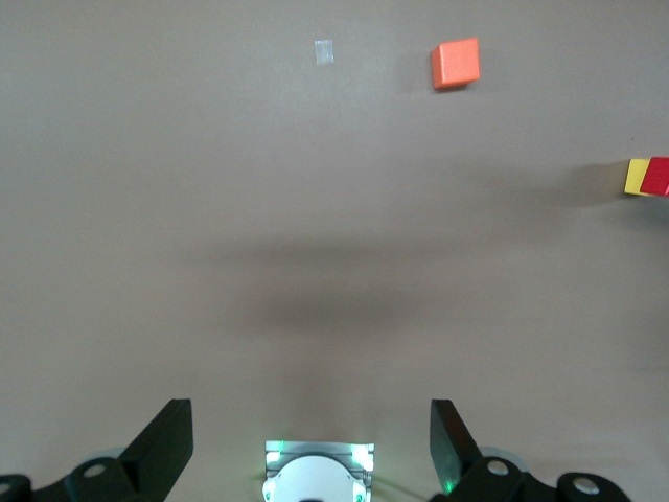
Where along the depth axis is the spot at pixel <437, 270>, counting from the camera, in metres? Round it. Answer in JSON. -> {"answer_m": 0.64}
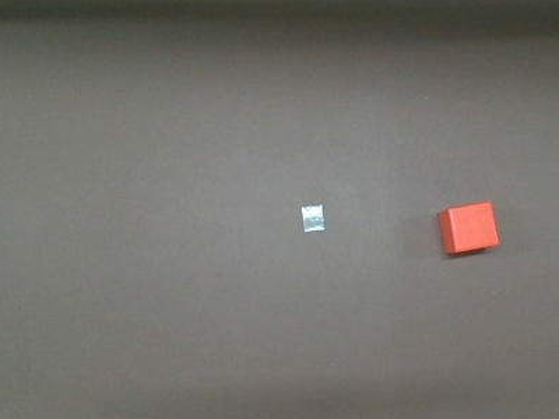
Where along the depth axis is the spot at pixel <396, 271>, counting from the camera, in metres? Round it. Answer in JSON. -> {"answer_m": 0.62}
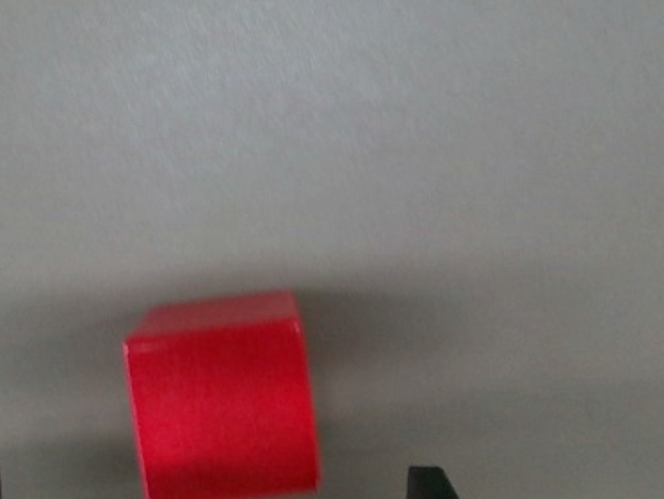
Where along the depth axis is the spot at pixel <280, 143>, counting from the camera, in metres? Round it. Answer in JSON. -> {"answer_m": 0.23}
